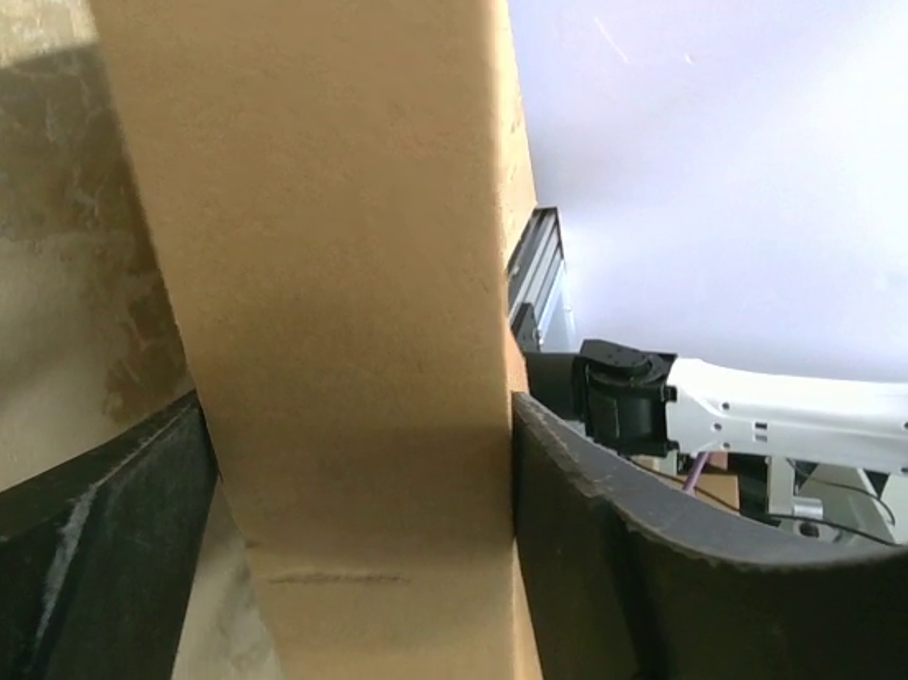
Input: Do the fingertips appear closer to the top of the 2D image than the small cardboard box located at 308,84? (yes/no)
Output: No
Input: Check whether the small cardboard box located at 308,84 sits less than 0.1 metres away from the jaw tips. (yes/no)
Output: Yes
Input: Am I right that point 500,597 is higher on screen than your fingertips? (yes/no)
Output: No
